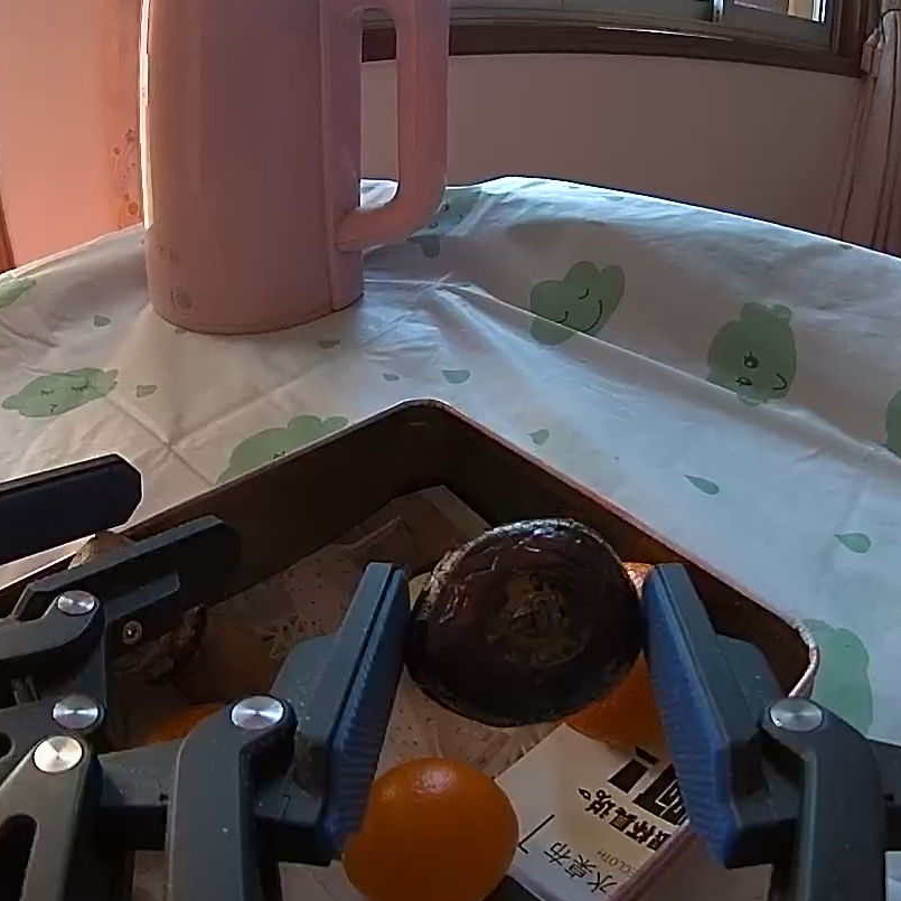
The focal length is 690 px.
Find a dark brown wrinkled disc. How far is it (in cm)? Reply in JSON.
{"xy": [526, 620], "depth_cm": 11.2}
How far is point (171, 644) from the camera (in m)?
0.148
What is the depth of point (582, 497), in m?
0.188
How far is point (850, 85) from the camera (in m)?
1.859
